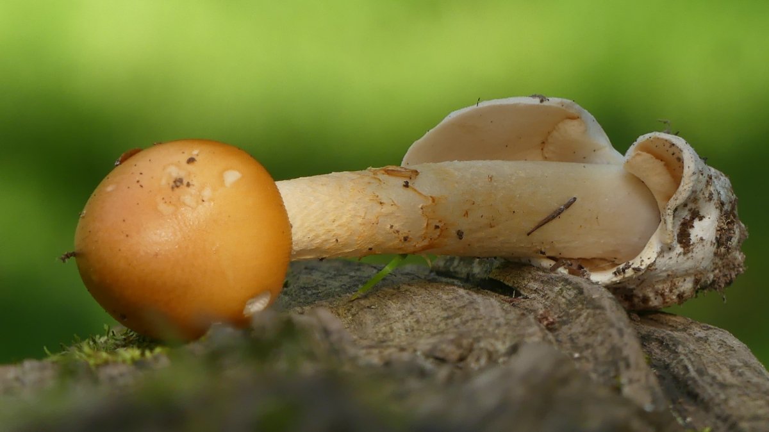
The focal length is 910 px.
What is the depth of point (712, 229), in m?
0.172
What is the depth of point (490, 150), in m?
0.207
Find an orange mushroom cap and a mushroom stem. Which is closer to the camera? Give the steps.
Orange mushroom cap: at (184, 238), depth ~ 14.2 cm
Mushroom stem: at (471, 210), depth ~ 17.6 cm
Comparison: 14.2 < 17.6
Closer: orange mushroom cap
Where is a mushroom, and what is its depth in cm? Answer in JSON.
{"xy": [412, 208], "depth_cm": 17.0}
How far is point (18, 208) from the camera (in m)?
0.233
